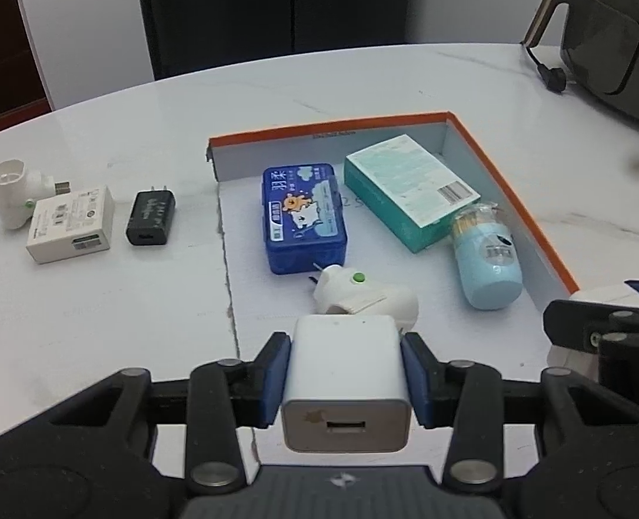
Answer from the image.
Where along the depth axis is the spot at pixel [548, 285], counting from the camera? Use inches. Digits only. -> 11
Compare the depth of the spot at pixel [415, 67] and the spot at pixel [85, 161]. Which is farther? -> spot at pixel [415, 67]
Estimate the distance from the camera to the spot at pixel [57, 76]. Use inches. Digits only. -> 42
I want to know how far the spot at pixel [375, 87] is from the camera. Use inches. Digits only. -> 20
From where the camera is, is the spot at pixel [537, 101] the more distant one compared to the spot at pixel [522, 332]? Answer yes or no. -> Yes.
